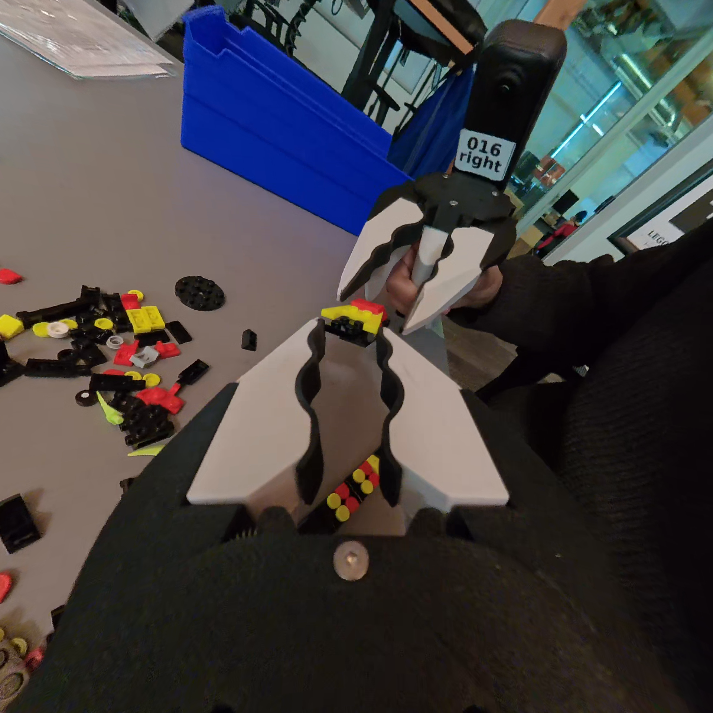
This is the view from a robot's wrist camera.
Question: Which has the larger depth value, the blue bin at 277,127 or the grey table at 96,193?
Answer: the blue bin

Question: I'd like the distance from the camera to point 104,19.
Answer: 41.2 centimetres

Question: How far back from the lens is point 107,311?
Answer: 17.1 centimetres

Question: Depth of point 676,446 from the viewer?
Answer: 18.6 centimetres

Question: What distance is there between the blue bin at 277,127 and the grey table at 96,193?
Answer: 18.8 centimetres

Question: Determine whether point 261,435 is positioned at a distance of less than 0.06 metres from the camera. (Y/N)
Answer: N

